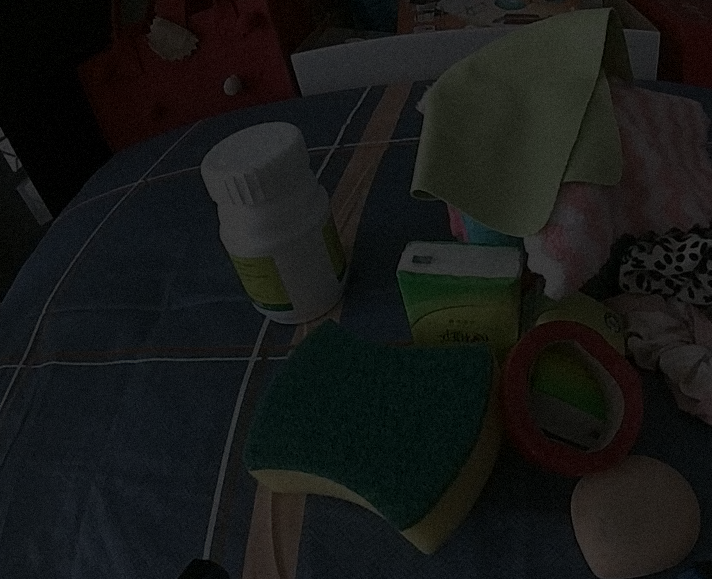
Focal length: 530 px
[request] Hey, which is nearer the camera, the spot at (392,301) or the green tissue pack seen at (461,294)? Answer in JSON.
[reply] {"result": "green tissue pack seen at (461,294)"}
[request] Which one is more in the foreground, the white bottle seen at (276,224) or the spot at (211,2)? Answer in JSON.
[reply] {"result": "white bottle seen at (276,224)"}
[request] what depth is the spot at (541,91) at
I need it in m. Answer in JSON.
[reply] {"result_m": 0.194}
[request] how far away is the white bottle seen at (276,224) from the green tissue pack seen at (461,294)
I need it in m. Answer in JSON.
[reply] {"result_m": 0.097}
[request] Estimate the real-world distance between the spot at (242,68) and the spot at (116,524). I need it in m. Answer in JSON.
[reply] {"result_m": 0.530}
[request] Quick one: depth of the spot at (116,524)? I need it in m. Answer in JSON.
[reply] {"result_m": 0.223}
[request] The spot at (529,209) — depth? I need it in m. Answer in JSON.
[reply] {"result_m": 0.178}
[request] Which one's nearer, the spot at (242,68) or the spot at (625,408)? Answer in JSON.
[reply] {"result": "spot at (625,408)"}
